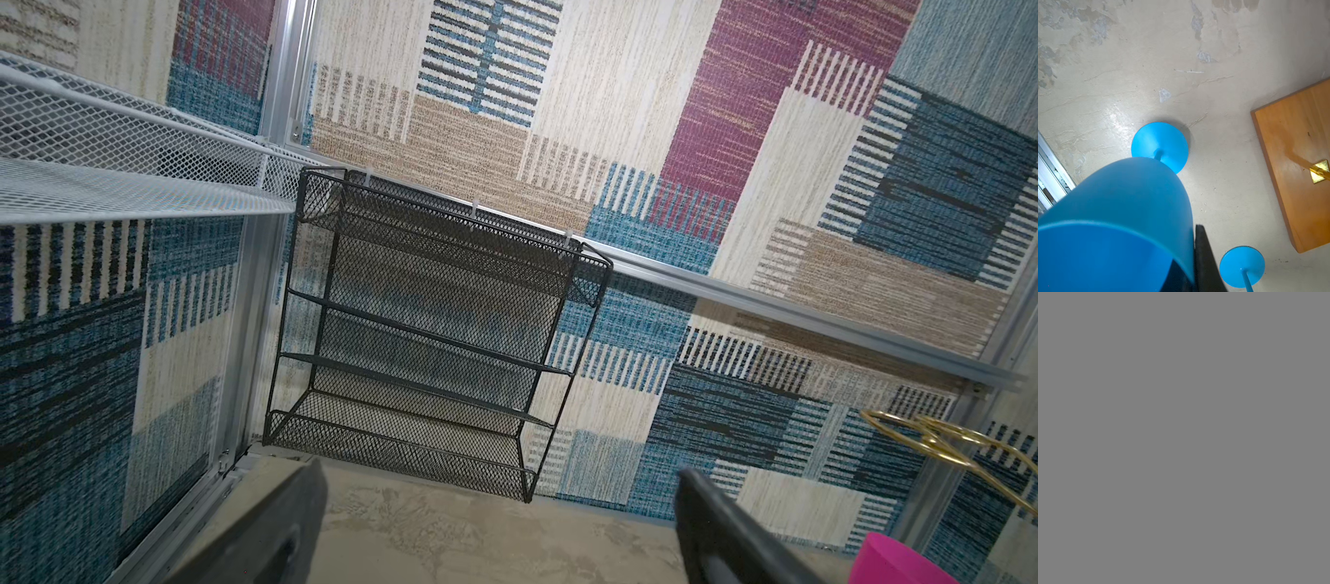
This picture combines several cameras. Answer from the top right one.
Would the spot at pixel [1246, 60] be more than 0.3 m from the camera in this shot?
nope
